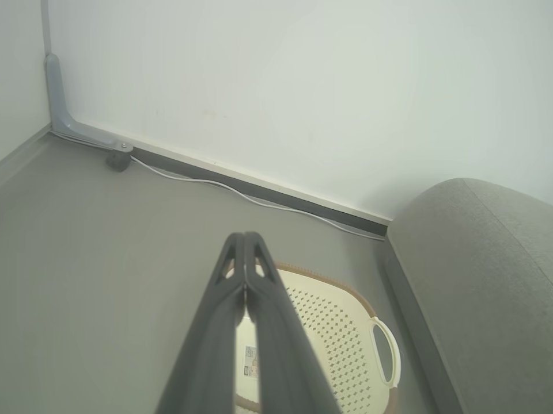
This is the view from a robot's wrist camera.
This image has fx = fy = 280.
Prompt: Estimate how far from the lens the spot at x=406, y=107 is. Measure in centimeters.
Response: 74.1 centimeters from the camera.

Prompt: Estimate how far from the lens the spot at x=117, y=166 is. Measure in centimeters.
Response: 75.0 centimeters from the camera.

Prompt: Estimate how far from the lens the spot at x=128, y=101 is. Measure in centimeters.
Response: 71.8 centimeters from the camera.

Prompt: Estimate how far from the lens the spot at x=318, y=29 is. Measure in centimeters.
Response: 62.5 centimeters from the camera.

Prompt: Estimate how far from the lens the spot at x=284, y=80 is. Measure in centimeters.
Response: 69.5 centimeters from the camera.

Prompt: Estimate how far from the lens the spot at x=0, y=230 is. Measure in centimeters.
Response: 50.9 centimeters from the camera.

